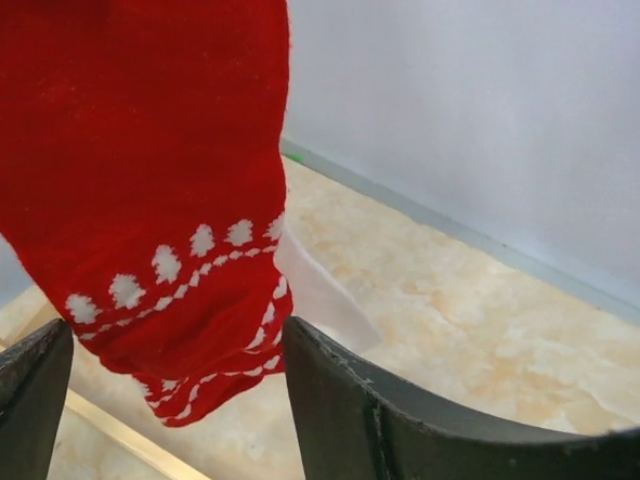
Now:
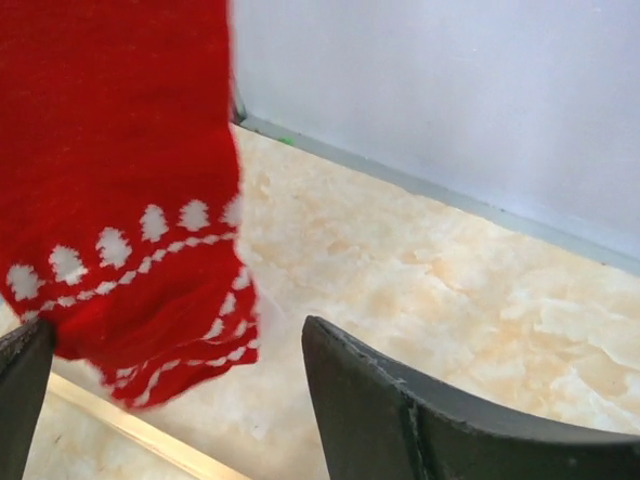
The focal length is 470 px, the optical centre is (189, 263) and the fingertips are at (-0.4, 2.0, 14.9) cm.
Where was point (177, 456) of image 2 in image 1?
[171, 471]
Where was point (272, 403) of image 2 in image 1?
[270, 425]
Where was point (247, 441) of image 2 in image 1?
[243, 460]
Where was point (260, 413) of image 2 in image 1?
[257, 433]
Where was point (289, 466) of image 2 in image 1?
out of view
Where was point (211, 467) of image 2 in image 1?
out of view
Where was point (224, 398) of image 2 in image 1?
[223, 417]
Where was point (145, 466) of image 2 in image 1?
[143, 478]
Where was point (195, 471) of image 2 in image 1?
out of view
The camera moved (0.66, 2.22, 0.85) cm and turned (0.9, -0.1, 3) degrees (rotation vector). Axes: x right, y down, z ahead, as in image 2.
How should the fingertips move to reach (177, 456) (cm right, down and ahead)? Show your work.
Same point in image 1: (171, 471)
Lens distortion: small
Corrected for the turn = (171, 471) rotated by (-0.9, 0.1, -3) degrees = (183, 481)
Shift in y = 481 - 456 = 25 px
Pixels from centre = 481 - 263 = 218 px
Depth = (focal length * move down - pixels from centre * move ahead) / shift = (470 * 2.22 - 218 * 0.85) / 25 = (1043.4 - 185.3) / 25 = 858.1 / 25 = 34.3 cm
Right of the camera = (x - centre x) * depth / focal length = (177 - 189) * 34.3 / 470 = -0.9 cm
Down from the camera = (y - centre y) * depth / focal length = (456 - 263) * 34.3 / 470 = 14.1 cm
From the fingertips = (right, down, depth) - fingertips = (-0.9, 14.1, 34.3) - (-0.4, 2.0, 14.9) = (-0.5, 12.1, 19.4) cm
If I closed now, would that point be between the fingertips? no
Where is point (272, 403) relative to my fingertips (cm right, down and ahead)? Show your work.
Same point in image 1: (270, 425)
Lens distortion: small
Corrected for the turn = (270, 425) rotated by (-0.9, 0.1, -3) degrees = (280, 429)
Shift in y = 429 - 403 = 26 px
Pixels from centre = 429 - 263 = 166 px
Depth = (focal length * move down - pixels from centre * move ahead) / shift = (470 * 2.22 - 166 * 0.85) / 26 = (1043.4 - 141.1) / 26 = 902.3 / 26 = 34.7 cm
Right of the camera = (x - centre x) * depth / focal length = (272 - 189) * 34.7 / 470 = 6.1 cm
Down from the camera = (y - centre y) * depth / focal length = (403 - 263) * 34.7 / 470 = 10.3 cm
From the fingertips = (right, down, depth) - fingertips = (6.1, 10.3, 34.7) - (-0.4, 2.0, 14.9) = (6.5, 8.3, 19.8) cm
If I closed now, would that point be between the fingertips? no
